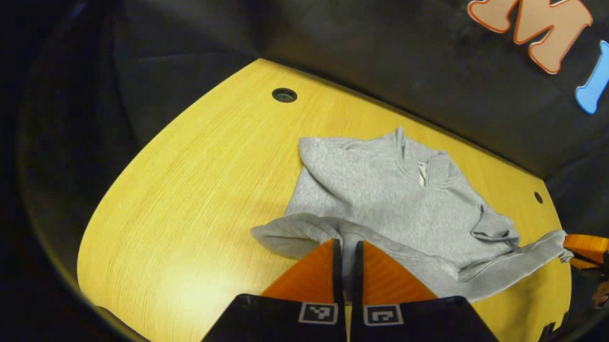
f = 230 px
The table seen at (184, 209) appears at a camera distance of 0.262 meters.
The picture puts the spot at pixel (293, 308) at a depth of 0.071 meters.
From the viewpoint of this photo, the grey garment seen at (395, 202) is 0.288 meters away.
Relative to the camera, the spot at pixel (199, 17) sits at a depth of 0.330 meters.
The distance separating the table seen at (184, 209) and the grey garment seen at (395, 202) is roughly 0.283 meters.
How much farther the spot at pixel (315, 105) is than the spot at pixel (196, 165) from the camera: 0.133 meters.
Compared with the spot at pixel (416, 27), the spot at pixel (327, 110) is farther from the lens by 0.159 meters.
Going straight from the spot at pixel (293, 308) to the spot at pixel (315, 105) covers 0.424 meters.
